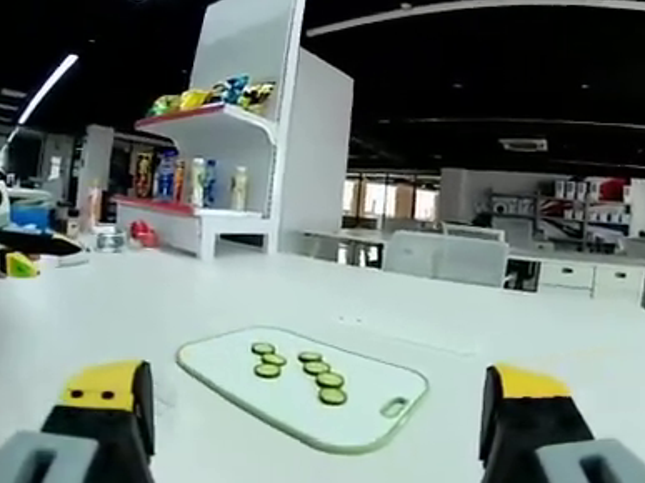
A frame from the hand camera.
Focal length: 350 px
Q1. Compute the norm of the vector from pixel <350, 382> to pixel <589, 365>. (in inches)
A1. 15.1 in

Q2. Compute the norm of the vector from pixel <332, 475> to pixel <444, 320>. (in inches)
A2. 20.2 in

Q3. Compute the norm of the vector from pixel <194, 195> to pixel <354, 77>. (in inches)
A3. 149.9 in

Q4. Depth check: is pixel <194, 195> in front of pixel <589, 365> from the camera's point of view?
A4. nope

Q5. What's the depth to pixel <354, 77>? (in inches)
A5. 169.1 in

Q6. Which has the larger depth value, pixel <350, 382> or pixel <444, 320>?
A6. pixel <444, 320>

Q7. Of pixel <420, 170> and pixel <332, 475>, is the latter farther from the camera?
A7. nope

